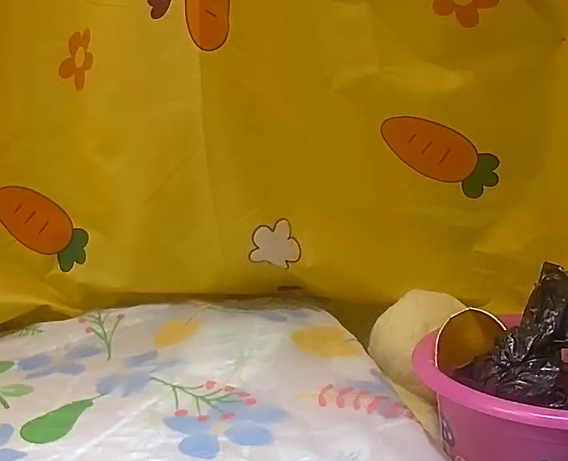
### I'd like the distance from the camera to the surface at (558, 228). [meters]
The z-distance from the camera to the surface at (558, 228) is 0.605 metres.

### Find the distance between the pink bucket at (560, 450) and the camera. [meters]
By my estimate, the pink bucket at (560, 450) is 0.231 metres from the camera.

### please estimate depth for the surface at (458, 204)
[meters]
From the lens, the surface at (458, 204) is about 0.663 metres away.

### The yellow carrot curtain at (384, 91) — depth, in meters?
The range from the camera to the yellow carrot curtain at (384, 91) is 0.640 metres.

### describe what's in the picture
A floral-covered surface sits in front of a yellow sheet printed with carrots and flowers, with a pink tub holding black plastic at the right.

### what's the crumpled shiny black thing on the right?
It looks like a crumpled black plastic bag.

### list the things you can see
A yellow carrot-print sheet, a white floral fabric, a pink tub, crumpled black plastic, a shiny gold-brown rounded item and a pale rounded object.

